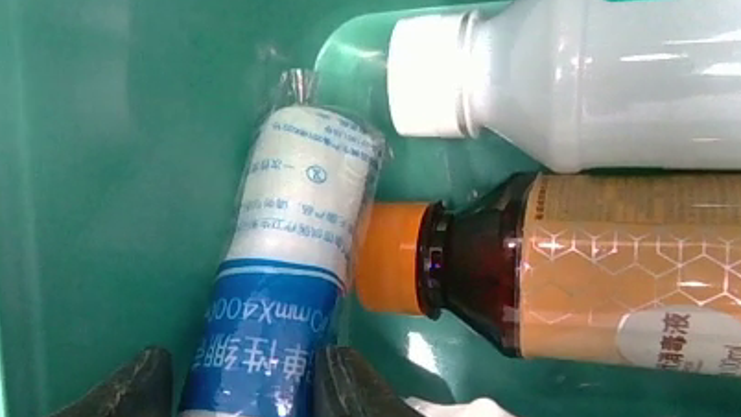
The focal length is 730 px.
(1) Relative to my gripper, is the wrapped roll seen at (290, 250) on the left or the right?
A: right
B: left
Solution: A
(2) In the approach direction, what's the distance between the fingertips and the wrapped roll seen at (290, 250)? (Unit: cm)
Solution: 1.8 cm
